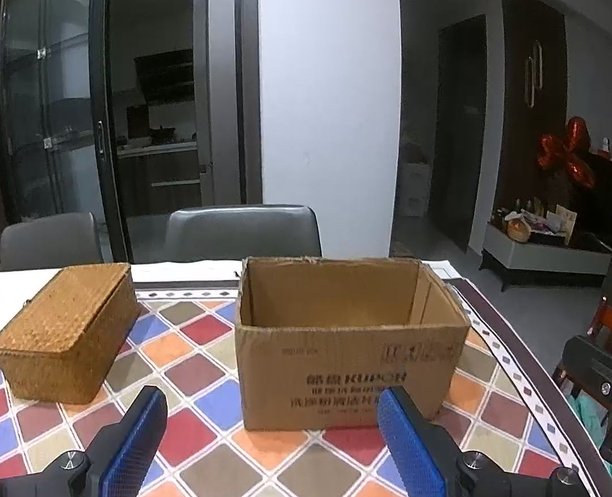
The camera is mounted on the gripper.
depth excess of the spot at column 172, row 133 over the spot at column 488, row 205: 0.91m.
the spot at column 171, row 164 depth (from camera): 3.26m.
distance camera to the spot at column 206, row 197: 1.75m.
